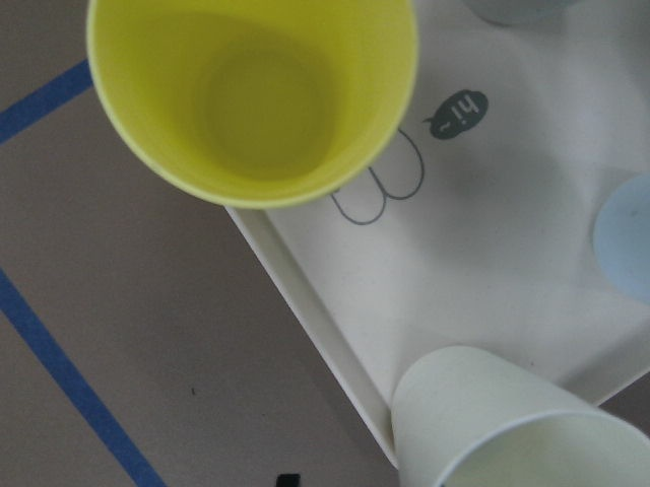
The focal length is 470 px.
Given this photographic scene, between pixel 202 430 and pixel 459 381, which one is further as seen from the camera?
pixel 202 430

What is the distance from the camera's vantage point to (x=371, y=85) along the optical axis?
0.145 m

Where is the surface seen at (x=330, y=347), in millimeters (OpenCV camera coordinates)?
(2, 43, 202)

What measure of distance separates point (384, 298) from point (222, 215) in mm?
78

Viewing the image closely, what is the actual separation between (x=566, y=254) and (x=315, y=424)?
13.6cm

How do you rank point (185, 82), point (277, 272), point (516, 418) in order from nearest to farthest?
point (516, 418) < point (185, 82) < point (277, 272)

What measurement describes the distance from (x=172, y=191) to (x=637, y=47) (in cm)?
21.2

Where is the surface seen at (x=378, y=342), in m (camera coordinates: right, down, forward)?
(0.023, 0.042, 0.208)

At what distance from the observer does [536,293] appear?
21.4 cm

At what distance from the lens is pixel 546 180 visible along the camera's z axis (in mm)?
210

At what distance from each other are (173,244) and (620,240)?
18.4 centimetres

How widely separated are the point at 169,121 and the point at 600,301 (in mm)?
201

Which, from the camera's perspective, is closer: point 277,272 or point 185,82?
point 185,82

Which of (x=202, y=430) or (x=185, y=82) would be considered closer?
(x=185, y=82)

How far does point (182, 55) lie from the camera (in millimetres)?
158

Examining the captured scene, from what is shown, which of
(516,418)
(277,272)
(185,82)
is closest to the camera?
(516,418)

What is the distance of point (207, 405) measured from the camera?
203 mm

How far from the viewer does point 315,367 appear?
0.676ft

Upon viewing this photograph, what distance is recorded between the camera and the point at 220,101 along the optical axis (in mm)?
187

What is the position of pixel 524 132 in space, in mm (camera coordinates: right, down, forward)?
(87, -50, 207)

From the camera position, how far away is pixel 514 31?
0.201 m

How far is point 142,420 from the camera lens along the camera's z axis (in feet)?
0.661

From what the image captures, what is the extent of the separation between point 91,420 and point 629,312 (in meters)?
0.245
